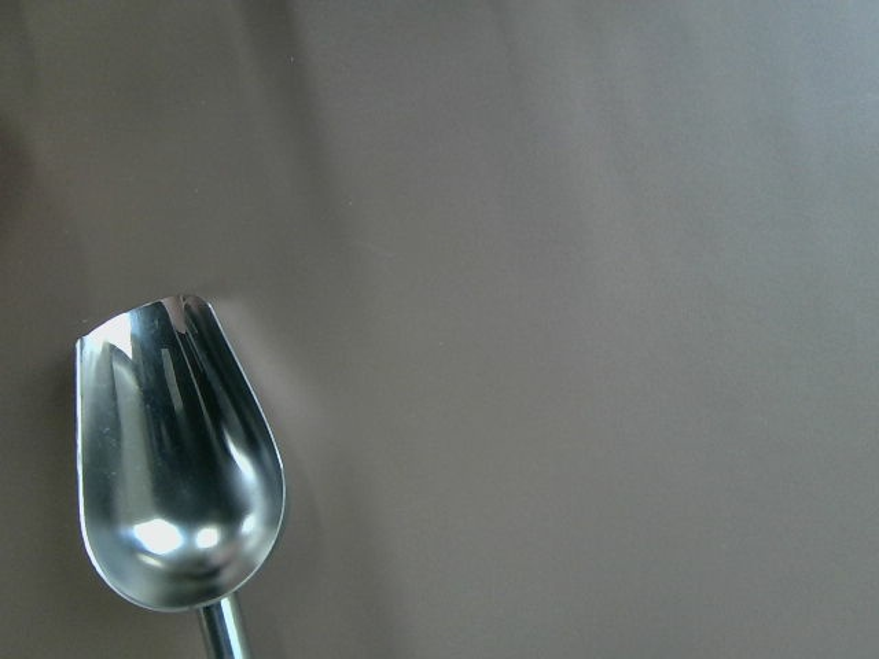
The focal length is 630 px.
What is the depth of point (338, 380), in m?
0.330
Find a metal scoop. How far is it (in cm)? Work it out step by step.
Position in the image: (179, 460)
Endpoints: (179, 295), (182, 608)
Size in pixels = sqrt((182 - 179)^2 + (608 - 295)^2) = 313 px
True size ≈ 14.8 cm
Distance = focal length * true size / size in pixels = 630 * 14.8 / 313 = 29.8 cm
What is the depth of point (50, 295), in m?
0.331
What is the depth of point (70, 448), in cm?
33.1
